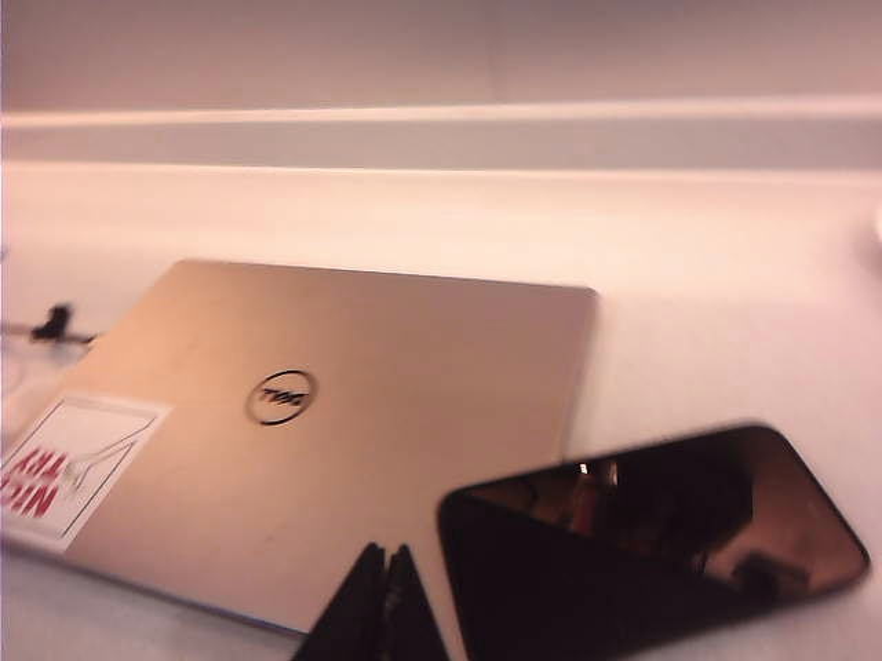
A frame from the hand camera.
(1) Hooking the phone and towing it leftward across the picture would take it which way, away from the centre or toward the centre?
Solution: toward the centre
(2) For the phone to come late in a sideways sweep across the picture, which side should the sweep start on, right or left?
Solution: left
